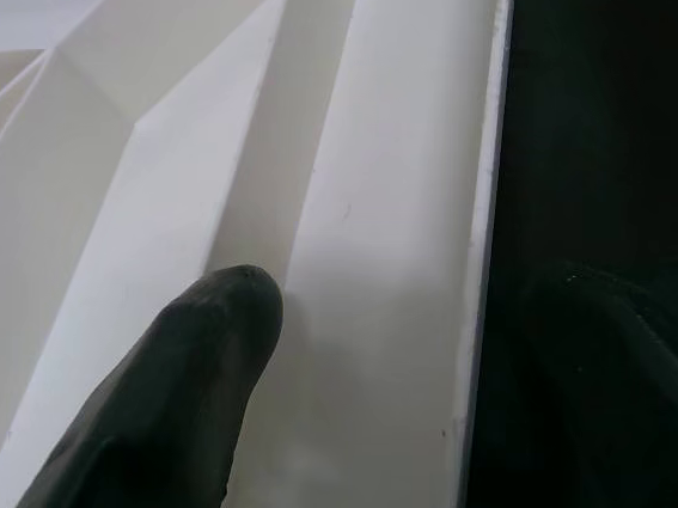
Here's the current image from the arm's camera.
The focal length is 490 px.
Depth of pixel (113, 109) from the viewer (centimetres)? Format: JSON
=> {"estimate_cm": 17.9}
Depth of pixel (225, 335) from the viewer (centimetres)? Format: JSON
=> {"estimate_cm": 7.3}
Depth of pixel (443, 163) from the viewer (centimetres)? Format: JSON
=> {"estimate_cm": 13.6}
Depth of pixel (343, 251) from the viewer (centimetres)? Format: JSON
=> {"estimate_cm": 13.3}
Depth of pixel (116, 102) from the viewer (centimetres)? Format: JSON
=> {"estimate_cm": 17.9}
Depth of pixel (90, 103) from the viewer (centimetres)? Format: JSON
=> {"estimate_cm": 17.2}
